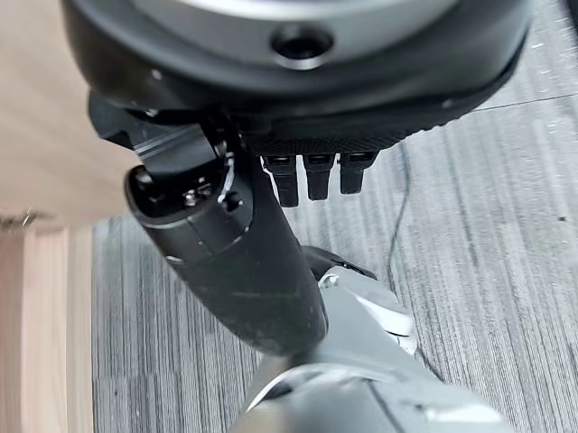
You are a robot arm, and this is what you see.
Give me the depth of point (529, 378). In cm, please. 52.2 cm
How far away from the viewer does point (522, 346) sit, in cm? 53.5 cm
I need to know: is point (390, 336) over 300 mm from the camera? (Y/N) N
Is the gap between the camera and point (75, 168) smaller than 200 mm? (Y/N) N
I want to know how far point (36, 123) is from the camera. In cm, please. 32.4 cm
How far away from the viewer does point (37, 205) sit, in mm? 492 mm
